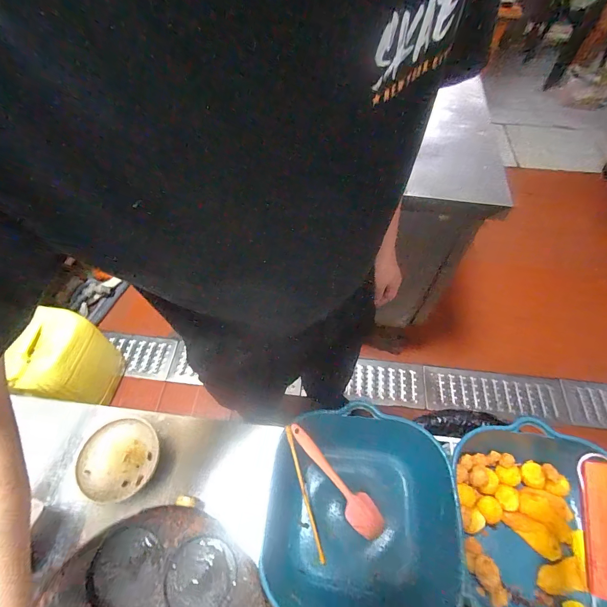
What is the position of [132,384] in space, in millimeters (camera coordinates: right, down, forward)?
(-735, 350, 1478)

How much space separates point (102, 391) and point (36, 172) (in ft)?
4.271

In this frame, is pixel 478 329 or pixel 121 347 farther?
pixel 121 347

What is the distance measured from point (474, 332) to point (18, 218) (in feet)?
4.269

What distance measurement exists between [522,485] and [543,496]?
0.030 metres

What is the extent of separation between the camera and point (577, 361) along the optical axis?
0.989 metres

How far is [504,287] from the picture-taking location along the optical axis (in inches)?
48.29

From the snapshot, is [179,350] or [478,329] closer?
[478,329]

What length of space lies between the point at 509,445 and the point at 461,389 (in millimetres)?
936

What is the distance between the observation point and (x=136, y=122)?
316mm

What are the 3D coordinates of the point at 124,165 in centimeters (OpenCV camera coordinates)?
(-17.0, -13.1, 32.6)

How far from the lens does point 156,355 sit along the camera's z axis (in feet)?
5.101

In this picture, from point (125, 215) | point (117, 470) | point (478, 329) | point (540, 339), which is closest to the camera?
point (125, 215)

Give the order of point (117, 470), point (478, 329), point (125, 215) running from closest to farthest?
point (125, 215)
point (117, 470)
point (478, 329)

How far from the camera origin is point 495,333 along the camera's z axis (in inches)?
47.61

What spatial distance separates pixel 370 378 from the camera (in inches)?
59.30

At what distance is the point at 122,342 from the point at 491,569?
1546mm

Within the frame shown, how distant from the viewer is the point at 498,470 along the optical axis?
21.53 inches

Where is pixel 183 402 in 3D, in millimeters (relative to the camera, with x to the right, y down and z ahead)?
(-505, 417, 1442)

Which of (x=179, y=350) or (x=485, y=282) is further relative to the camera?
(x=179, y=350)

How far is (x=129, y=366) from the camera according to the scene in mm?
1516

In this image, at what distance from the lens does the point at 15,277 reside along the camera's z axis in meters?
0.268

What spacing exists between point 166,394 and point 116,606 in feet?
3.574
